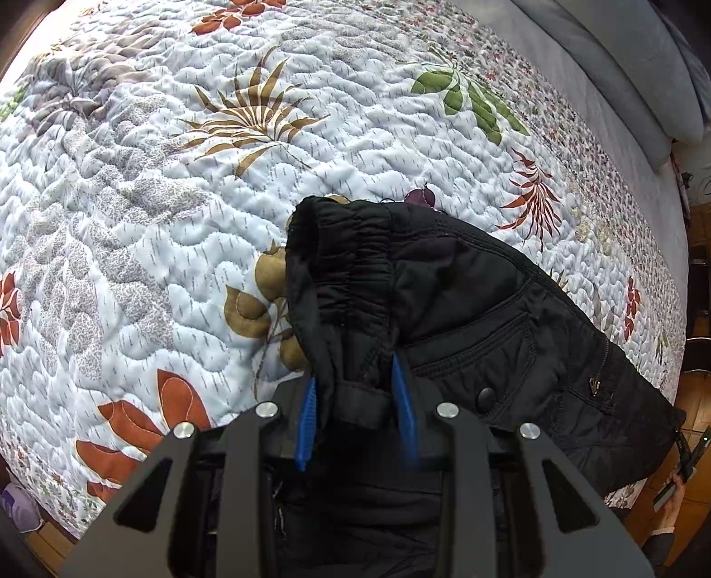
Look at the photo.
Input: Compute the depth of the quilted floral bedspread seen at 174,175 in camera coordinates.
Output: Roughly 11.7 cm
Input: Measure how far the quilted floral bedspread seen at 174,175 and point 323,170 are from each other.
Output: Roughly 8.3 cm
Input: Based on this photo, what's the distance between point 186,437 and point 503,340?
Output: Roughly 16.6 cm
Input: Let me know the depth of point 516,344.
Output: Roughly 15.4 cm
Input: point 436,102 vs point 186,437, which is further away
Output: Point 436,102
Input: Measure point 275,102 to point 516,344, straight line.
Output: Roughly 21.5 cm
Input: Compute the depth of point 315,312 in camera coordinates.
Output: Roughly 11.3 cm
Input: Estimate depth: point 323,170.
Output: Roughly 14.1 cm
